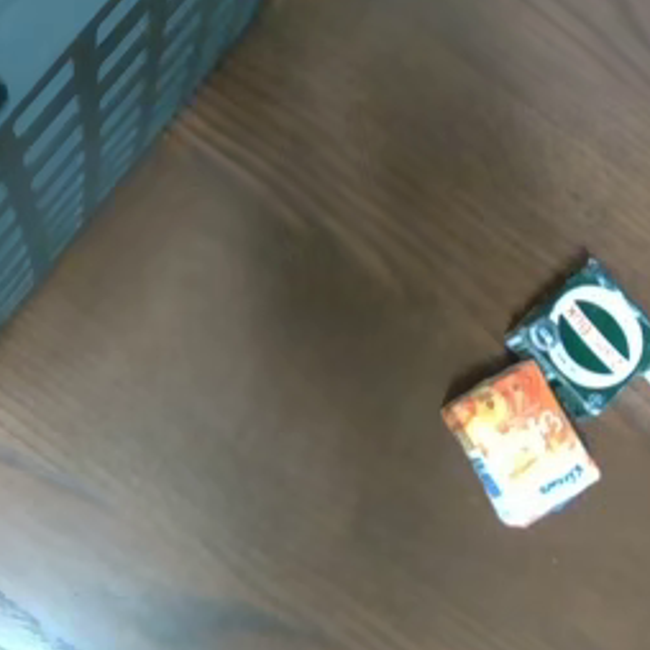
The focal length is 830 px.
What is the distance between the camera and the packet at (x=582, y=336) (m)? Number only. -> 0.449
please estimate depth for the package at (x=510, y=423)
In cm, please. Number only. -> 42.8
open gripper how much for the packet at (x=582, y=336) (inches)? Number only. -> 2.5
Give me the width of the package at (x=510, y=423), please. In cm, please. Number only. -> 5.4
